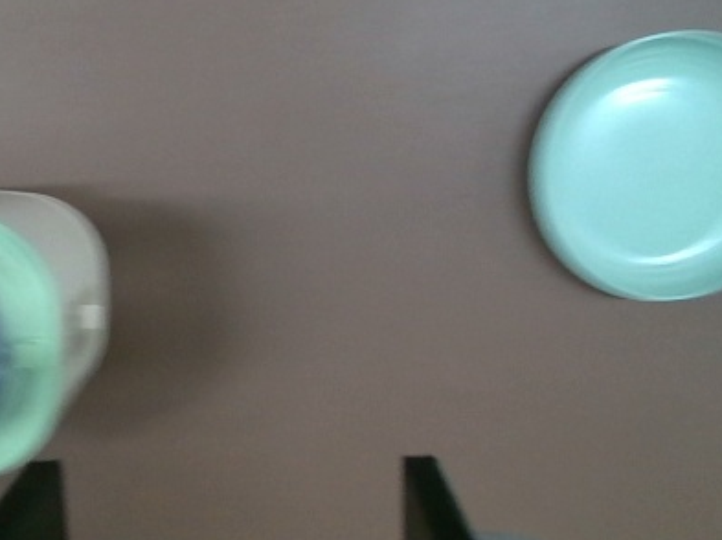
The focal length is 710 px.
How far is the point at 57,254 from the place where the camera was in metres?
0.426

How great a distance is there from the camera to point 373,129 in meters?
0.538

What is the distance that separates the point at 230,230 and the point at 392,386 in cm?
18.0

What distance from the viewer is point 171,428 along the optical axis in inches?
22.63

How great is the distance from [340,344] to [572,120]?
0.245m

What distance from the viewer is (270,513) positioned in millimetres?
597

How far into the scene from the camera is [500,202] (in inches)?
22.00

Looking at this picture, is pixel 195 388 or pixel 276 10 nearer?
pixel 276 10

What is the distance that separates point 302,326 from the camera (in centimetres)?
56.6

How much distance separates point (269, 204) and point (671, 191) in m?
0.306

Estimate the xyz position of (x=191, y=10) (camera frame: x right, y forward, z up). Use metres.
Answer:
(-0.126, 0.507, 0.195)

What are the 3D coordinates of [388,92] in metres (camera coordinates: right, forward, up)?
(0.020, 0.533, 0.135)

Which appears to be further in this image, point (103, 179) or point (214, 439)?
point (214, 439)

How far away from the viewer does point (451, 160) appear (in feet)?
1.799

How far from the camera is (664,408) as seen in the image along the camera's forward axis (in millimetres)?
606

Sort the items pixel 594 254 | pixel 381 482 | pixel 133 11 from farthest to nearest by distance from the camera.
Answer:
pixel 381 482
pixel 594 254
pixel 133 11

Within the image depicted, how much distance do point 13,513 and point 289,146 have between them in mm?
439

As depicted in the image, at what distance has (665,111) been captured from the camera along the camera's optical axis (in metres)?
0.545

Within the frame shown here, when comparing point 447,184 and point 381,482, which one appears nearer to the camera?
point 447,184

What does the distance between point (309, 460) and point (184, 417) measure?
108 mm

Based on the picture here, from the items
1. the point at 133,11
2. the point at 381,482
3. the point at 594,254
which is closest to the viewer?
the point at 133,11

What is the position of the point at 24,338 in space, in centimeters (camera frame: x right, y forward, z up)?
(-19.1, 38.7, -4.0)

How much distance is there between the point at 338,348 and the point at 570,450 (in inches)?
8.18
